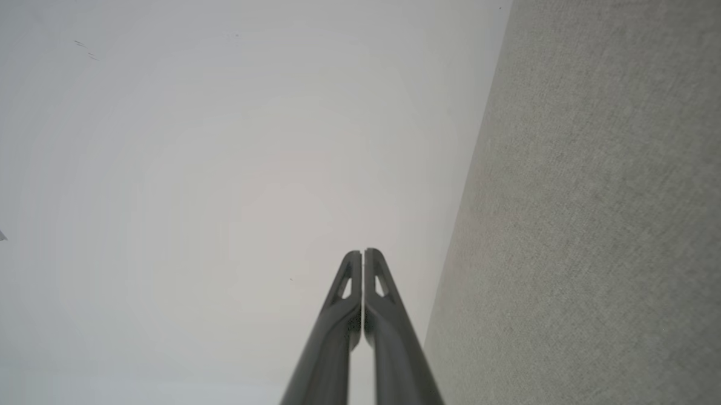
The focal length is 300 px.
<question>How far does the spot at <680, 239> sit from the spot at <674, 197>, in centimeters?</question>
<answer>2 centimeters</answer>
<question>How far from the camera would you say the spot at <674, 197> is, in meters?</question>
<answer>0.12 meters</answer>
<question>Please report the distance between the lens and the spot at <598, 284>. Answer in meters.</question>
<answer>0.16 meters</answer>
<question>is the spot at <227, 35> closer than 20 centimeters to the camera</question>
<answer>no</answer>
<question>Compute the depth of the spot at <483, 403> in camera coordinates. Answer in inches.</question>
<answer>10 inches</answer>
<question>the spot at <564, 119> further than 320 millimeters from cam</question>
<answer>no</answer>
